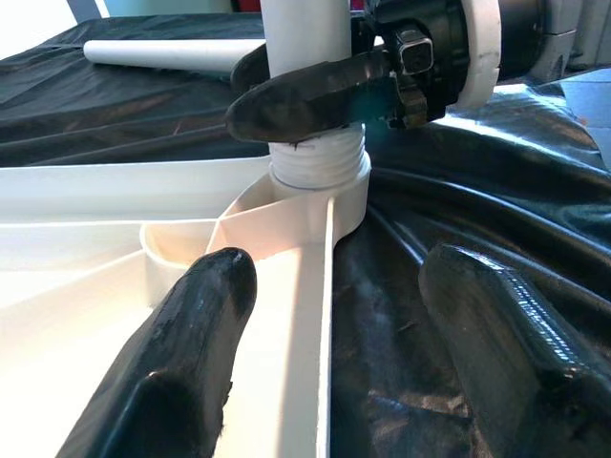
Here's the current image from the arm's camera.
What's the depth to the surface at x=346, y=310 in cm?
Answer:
16.9 centimeters.
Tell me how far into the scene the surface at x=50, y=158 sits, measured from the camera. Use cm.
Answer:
28.1 centimeters.
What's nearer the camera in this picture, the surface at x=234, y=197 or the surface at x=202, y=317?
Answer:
The surface at x=202, y=317.
